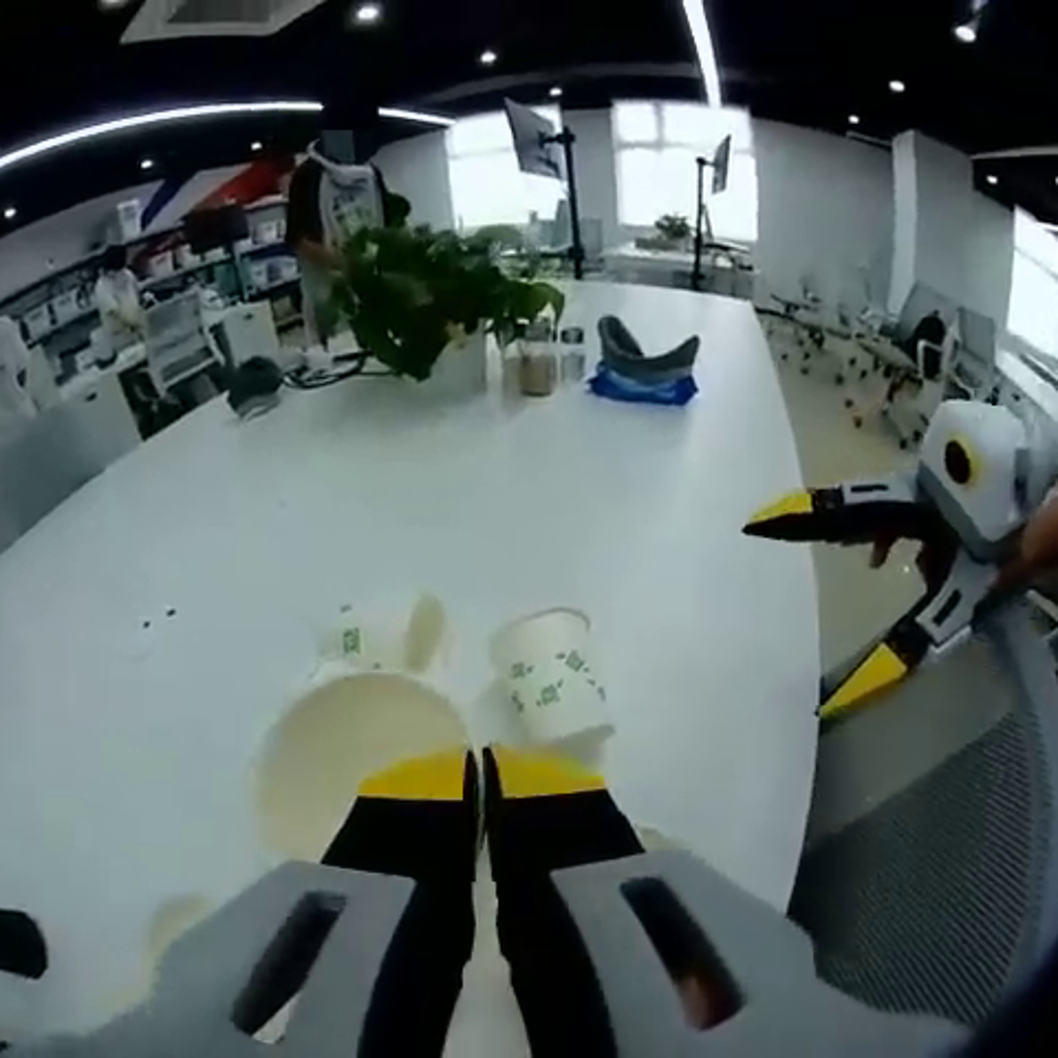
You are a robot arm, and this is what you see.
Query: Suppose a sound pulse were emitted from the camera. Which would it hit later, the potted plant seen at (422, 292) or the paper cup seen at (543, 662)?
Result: The potted plant
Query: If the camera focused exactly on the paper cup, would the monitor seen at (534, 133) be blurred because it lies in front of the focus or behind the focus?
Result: Behind the focus
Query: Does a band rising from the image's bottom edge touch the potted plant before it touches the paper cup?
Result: No
